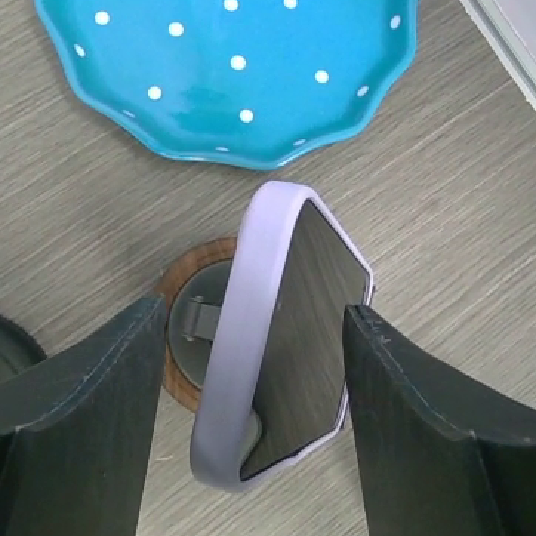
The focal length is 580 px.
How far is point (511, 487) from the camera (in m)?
0.052
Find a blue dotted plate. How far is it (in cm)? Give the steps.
Pixel: (236, 27)
Edges: (49, 32), (415, 32)
Apparent span = 415 - 49 = 366 px
Actual span ≈ 18.5 cm
Depth = focal length * actual span / apparent span = 580 * 18.5 / 366 = 29.3 cm
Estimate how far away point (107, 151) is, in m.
0.300
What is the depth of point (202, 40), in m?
0.304
